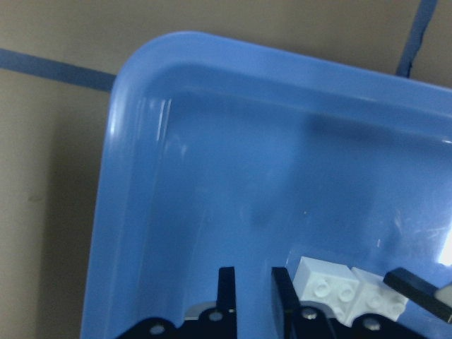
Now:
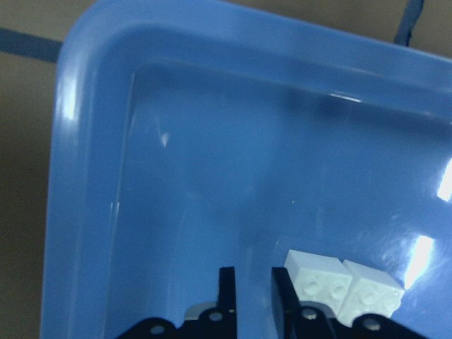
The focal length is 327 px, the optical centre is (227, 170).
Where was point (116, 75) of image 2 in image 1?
[155, 102]
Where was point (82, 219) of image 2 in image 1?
[123, 222]
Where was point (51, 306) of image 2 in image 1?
[93, 296]
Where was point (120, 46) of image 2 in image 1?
[161, 79]
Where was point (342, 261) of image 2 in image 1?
[351, 268]
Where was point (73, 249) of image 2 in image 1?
[115, 247]
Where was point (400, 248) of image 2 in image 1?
[406, 258]
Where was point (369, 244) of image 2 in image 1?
[375, 253]
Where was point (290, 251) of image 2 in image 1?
[302, 258]
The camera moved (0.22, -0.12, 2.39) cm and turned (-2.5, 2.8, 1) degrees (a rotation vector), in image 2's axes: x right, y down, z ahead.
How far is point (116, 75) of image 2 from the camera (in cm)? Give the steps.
Match in image 1: (155, 102)
Lens distortion: small
With the camera's turn undone = (155, 102) rotated by (2.5, -2.8, -1) degrees = (136, 87)
Disparity in x = 136 - 116 = 20 px
Pixels from centre = 136 - 227 = -91 px
Depth = (focal length * move right - pixels from centre * move ahead) / disparity = (327 * 0.22 - (-91) * 2.39) / 20 = (71.94 - (-217.49)) / 20 = 289.43 / 20 = 14.5 cm
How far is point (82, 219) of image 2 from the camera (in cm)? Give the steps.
Match in image 1: (123, 222)
Lens distortion: small
With the camera's turn undone = (123, 222) rotated by (2.5, -2.8, -1) degrees = (107, 210)
Disparity in x = 107 - 82 = 25 px
Pixels from centre = 107 - 227 = -120 px
Depth = (focal length * move right - pixels from centre * move ahead) / disparity = (327 * 0.22 - (-120) * 2.39) / 25 = (71.94 - (-286.8)) / 25 = 358.74 / 25 = 14.3 cm
